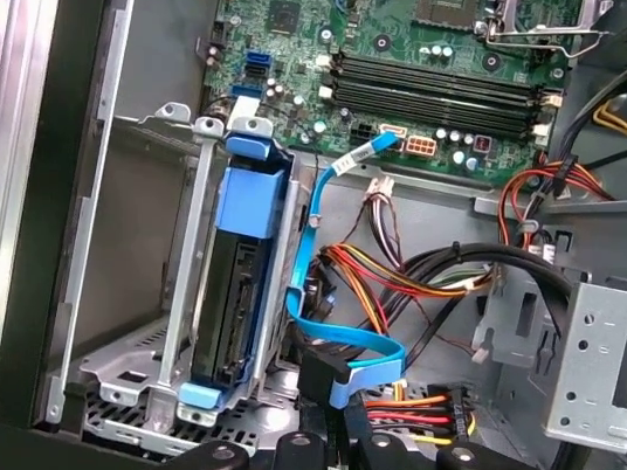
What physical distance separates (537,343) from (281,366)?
153 millimetres

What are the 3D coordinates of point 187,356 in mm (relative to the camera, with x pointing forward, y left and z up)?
(203, 56, -53)

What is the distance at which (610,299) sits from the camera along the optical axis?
173 millimetres

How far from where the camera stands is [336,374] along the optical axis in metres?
0.14

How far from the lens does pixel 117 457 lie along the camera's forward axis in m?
0.18

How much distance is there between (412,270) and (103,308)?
17.8 cm

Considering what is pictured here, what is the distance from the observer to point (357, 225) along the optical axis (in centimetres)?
33.4

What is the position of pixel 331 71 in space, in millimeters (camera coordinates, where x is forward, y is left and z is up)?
(313, -12, 111)

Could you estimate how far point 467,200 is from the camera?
12.86 inches

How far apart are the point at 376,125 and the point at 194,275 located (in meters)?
0.18

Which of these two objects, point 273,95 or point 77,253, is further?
point 273,95

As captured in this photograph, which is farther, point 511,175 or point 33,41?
point 33,41

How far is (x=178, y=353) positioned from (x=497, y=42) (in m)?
0.28

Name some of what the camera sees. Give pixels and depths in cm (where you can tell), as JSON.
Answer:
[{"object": "blue data cable", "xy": [302, 261]}, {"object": "disk", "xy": [234, 295], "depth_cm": 19.4}]

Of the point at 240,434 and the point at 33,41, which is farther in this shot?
the point at 33,41

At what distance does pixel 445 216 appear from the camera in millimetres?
329

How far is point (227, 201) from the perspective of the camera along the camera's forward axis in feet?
0.62

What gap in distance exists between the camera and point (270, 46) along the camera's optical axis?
32.3 cm
